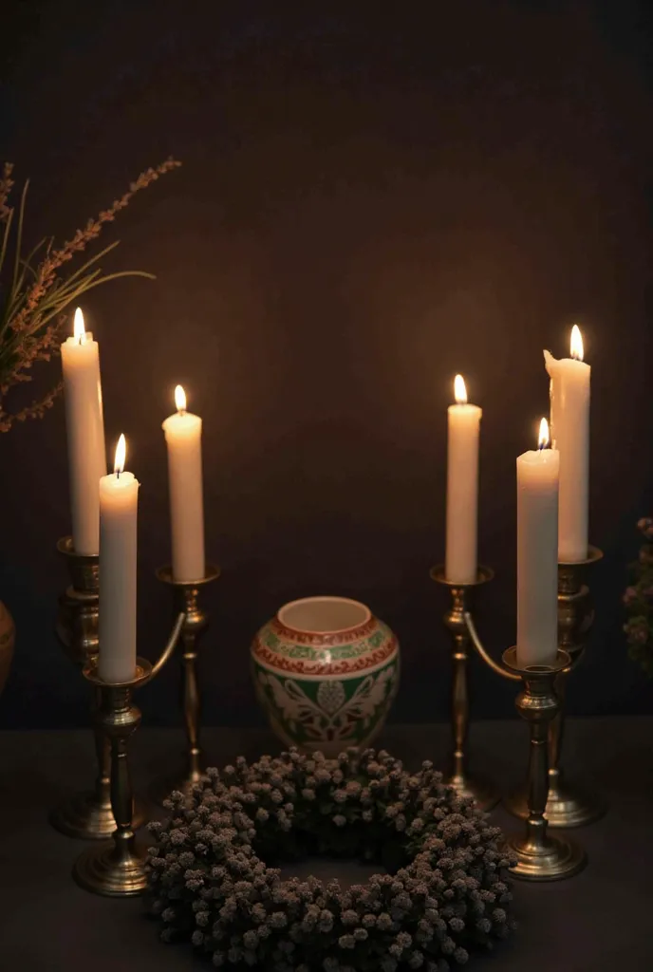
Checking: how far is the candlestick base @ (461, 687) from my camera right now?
about 5.7ft

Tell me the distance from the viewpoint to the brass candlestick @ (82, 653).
about 5.6ft

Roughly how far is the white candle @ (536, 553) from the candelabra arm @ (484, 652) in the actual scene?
about 0.4ft

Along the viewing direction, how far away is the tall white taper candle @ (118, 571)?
about 5.1ft

